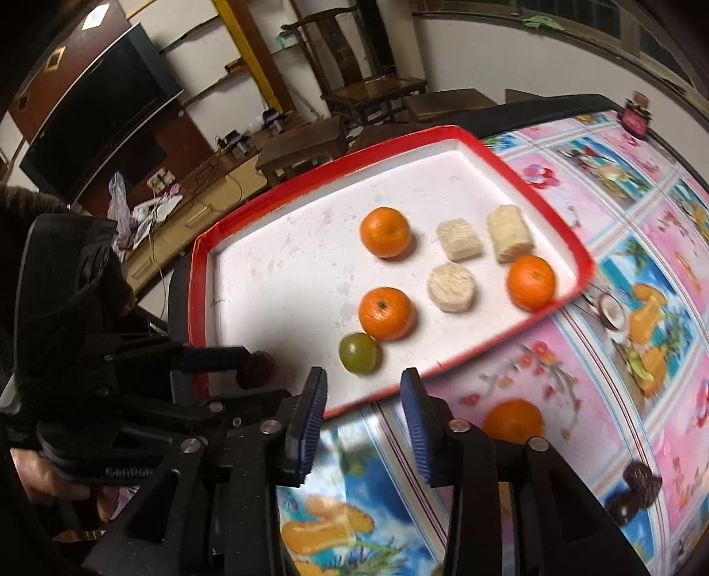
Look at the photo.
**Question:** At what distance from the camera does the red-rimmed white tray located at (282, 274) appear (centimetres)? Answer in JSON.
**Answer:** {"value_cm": 22}

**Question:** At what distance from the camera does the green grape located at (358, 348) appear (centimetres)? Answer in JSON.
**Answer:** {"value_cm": 16}

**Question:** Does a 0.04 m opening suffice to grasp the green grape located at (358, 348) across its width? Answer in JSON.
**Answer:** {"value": true}

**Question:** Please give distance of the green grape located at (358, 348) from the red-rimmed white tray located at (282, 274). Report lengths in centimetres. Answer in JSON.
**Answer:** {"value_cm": 11}

